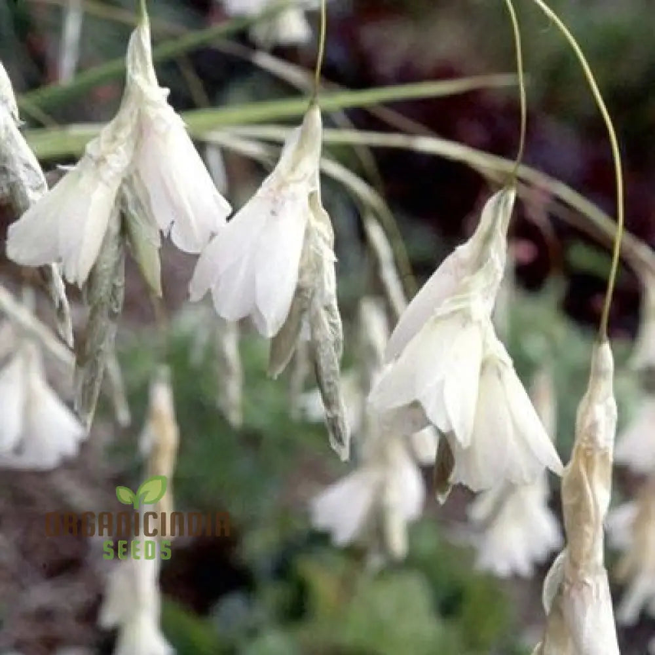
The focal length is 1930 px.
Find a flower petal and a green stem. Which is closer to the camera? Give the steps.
Flower petal: pixel (346, 505), depth ~ 50.7 cm
Green stem: pixel (118, 65), depth ~ 40.1 cm
Compare the depths: 40.1 < 50.7
Closer: green stem
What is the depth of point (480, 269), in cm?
32.7
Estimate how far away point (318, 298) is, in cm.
32.0
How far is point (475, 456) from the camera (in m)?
0.32
